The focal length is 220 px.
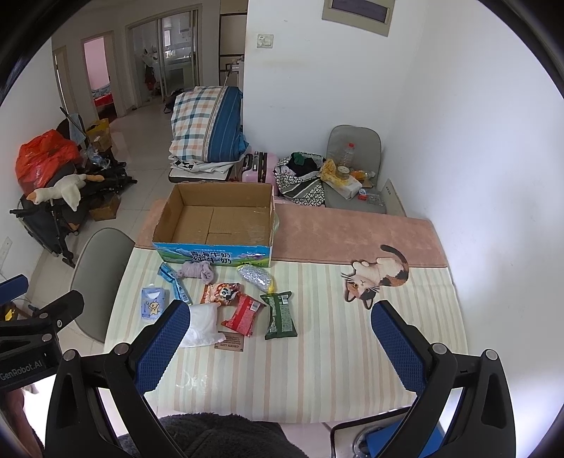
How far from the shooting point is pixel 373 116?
1.101 meters

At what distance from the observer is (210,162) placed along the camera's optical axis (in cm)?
124.6

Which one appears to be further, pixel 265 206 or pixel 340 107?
pixel 340 107

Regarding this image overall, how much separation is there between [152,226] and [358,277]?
0.695 meters

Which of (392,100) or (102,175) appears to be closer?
(392,100)

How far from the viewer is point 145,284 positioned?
53.6cm

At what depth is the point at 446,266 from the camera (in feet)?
2.195

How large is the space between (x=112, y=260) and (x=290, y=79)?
47.44 inches

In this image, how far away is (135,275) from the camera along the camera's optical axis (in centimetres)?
54.6

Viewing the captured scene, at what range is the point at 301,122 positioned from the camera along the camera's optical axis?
1.198m

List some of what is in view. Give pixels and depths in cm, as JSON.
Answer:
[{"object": "green packet", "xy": [280, 315], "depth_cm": 49.4}, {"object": "white bag", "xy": [204, 324], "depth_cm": 45.1}, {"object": "red packet", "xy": [243, 315], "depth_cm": 49.1}, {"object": "lilac cloth", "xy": [197, 271], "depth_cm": 54.2}, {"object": "empty cardboard box", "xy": [215, 218], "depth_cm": 69.5}, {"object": "blue tissue pack", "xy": [152, 307], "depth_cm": 47.4}]

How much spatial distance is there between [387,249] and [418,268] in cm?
14.0

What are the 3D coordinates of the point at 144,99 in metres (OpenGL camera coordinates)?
(-2.920, 2.985, -3.263)

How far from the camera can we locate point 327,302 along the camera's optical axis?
56.6 cm

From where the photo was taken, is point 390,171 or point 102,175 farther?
point 102,175

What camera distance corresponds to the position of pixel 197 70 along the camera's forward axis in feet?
9.150

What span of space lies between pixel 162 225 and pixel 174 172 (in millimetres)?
877

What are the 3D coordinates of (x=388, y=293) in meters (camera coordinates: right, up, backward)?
(0.332, -0.167, -0.593)
